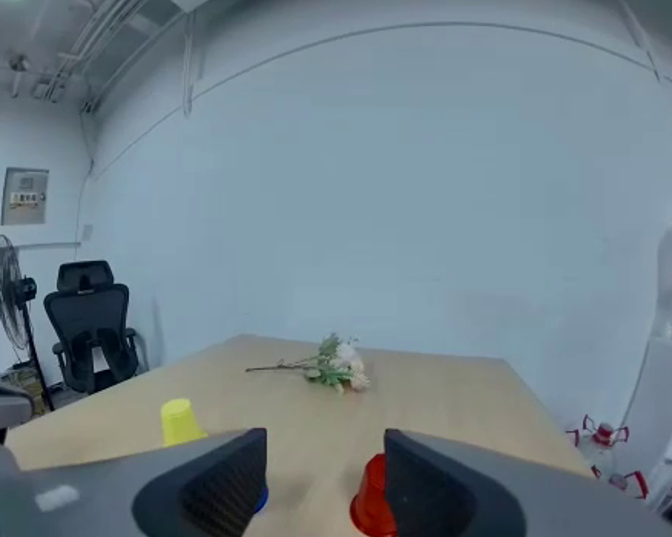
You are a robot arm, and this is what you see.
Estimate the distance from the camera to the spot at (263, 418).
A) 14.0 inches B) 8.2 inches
A
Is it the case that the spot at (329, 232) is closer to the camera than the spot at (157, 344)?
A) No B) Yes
B
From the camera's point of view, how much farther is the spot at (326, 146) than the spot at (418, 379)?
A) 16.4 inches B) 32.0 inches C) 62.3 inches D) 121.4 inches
A
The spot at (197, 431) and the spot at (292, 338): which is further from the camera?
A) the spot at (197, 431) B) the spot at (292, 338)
B
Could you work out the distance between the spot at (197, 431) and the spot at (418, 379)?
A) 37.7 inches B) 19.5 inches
B
